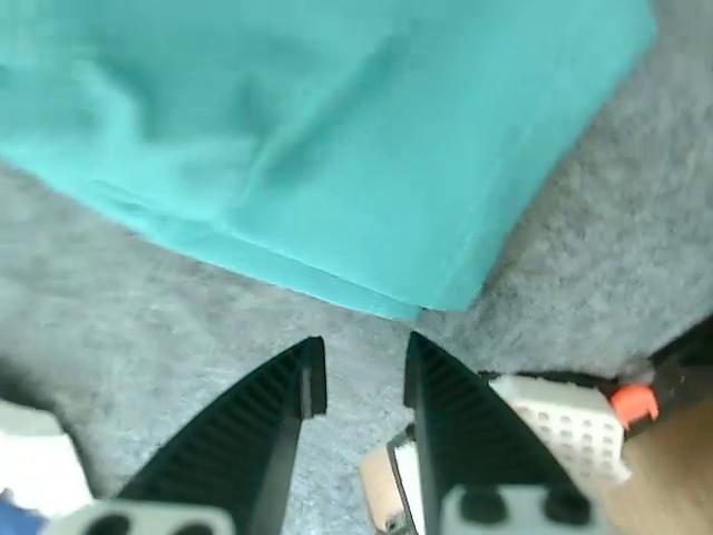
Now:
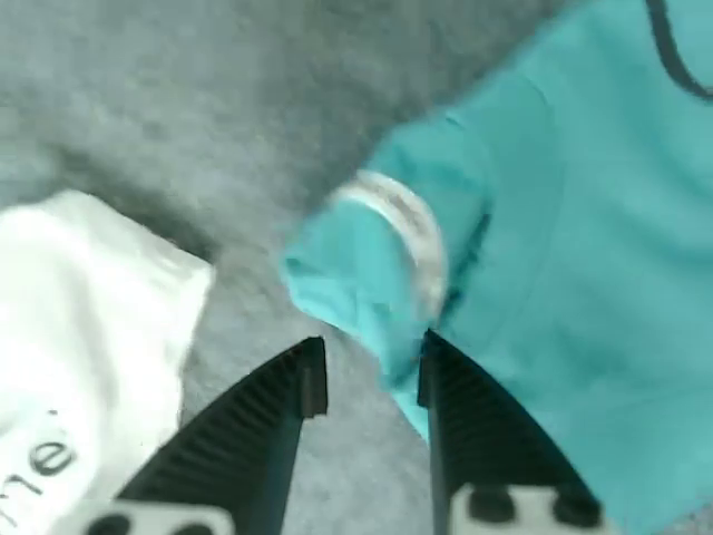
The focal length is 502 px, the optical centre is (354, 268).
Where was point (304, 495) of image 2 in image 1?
[106, 348]
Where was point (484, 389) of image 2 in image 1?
on the gripper
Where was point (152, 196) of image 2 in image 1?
out of view
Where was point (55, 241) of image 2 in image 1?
out of view
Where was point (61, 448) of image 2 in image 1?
out of view
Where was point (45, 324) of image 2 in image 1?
out of view
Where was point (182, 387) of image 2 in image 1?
out of view
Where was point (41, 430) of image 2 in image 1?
out of view
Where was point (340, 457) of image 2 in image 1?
[108, 293]
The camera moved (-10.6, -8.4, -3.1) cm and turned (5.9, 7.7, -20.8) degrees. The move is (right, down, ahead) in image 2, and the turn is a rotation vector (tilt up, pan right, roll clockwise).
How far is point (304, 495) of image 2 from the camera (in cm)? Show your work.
In image 1: (106, 348)
Lens distortion: small
With the camera's turn undone = (106, 348) rotated by (-5.9, -7.7, 20.8) degrees = (-11, 294)
Parallax in x = -11 - 304 = -315 px
Pixels from centre = -11 - 354 = -365 px
Depth = (focal length · move right - pixels from centre · move ahead) / parallax = (502 · (-10.6) - (-365) · (-3.1)) / (-315) = (-5321.2 - 1131.5) / (-315) = -6452.7 / (-315) = 20.5 cm
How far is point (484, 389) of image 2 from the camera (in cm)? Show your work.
In image 1: it moves with the camera, so can't triangulate
Estimated depth ≈ 11.0 cm
